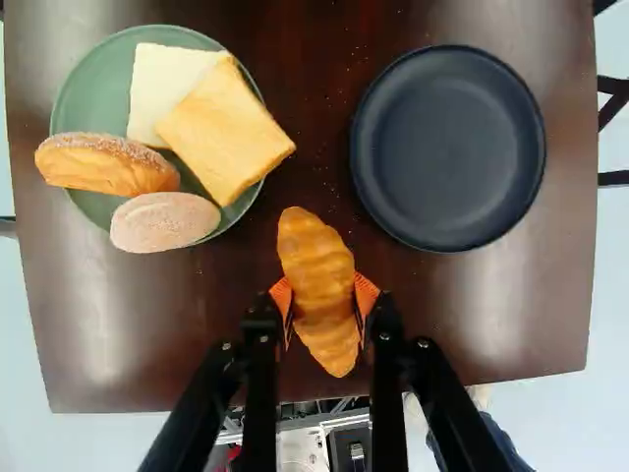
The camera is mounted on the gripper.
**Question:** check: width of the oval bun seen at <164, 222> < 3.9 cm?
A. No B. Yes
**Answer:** A

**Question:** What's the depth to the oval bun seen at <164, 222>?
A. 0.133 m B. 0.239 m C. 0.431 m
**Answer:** B

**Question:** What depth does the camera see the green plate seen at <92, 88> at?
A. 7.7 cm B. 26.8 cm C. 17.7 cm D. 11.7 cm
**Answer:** B

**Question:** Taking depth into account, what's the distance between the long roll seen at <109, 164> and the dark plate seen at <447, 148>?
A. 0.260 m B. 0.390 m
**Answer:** B

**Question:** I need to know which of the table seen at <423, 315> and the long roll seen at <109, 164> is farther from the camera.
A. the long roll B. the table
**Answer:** B

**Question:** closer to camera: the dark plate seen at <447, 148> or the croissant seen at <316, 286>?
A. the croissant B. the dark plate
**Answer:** A

